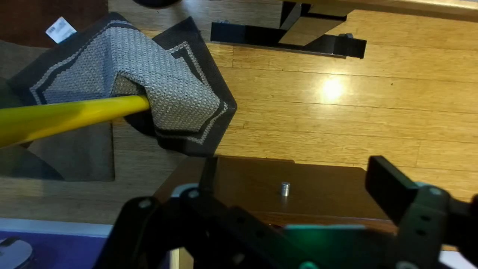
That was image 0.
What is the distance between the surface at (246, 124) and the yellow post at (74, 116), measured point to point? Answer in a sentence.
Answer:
Between the surface at (246, 124) and the yellow post at (74, 116), the distance is 0.76 meters.
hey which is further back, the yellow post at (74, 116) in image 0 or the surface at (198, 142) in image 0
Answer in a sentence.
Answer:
Of the pair the yellow post at (74, 116) in image 0 and the surface at (198, 142) in image 0, the one farther out is the surface at (198, 142) in image 0.
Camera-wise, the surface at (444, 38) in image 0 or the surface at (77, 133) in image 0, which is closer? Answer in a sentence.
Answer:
Weighing the surface at (444, 38) in image 0 against the surface at (77, 133) in image 0 for camera distance, the nearer is the surface at (444, 38) in image 0.
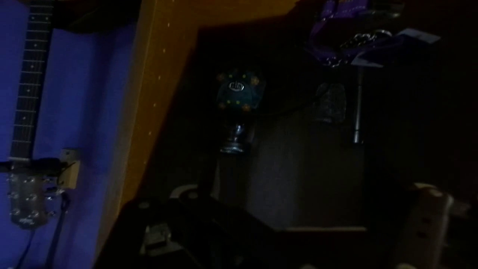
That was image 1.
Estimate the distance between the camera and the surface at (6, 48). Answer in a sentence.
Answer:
From where the picture was taken, the surface at (6, 48) is about 0.70 meters away.
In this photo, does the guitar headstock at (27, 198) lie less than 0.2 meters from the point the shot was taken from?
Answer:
no
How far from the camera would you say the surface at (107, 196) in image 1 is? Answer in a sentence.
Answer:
The camera is separated from the surface at (107, 196) in image 1 by 0.26 meters.
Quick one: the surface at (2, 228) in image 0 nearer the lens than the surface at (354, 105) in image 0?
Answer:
no
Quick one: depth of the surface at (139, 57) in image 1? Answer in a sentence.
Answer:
From where the picture was taken, the surface at (139, 57) in image 1 is about 0.27 meters away.
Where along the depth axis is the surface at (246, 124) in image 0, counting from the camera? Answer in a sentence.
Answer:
Along the camera's viewing axis, the surface at (246, 124) in image 0 is 1.29 meters out.
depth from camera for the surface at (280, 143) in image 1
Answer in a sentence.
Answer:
Relative to the camera, the surface at (280, 143) in image 1 sits at a depth of 0.59 meters.
